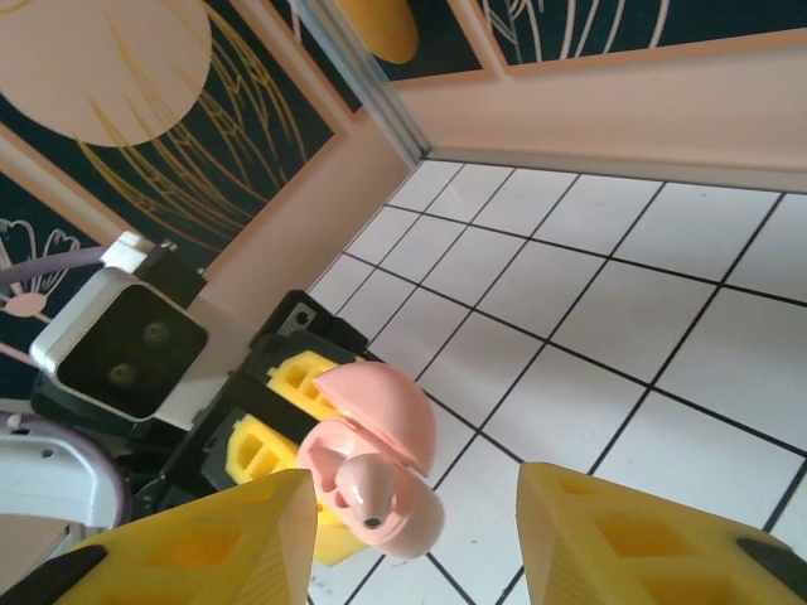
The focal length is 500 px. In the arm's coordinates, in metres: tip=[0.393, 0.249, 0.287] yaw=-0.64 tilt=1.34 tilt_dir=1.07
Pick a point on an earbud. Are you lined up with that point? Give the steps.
Earbud: at (366, 478)
Where the gripper would land if lowered vertically: below the image
Error right in the image ~ -0.019 m
Error up in the image ~ 0.014 m
Image right, in the arm's axes = (cos(yaw), sin(yaw)) = (cos(-0.64), sin(-0.64)) = (0.802, -0.597)
Image up, in the arm's axes = (-sin(yaw), cos(yaw)) = (0.597, 0.802)
Move = error right * image right + error up * image up = -0.019 * (0.802, -0.597) + 0.014 * (0.597, 0.802) = (-0.007, 0.023) m
Goal = tip + move = (0.393, 0.249) + (-0.007, 0.023) = (0.386, 0.272) m
Distance to move = sqrt((-0.007)**2 + 0.023**2) = 0.024 m
Lined up (within 0.02 m)? 0.024 >= 0.02, so no
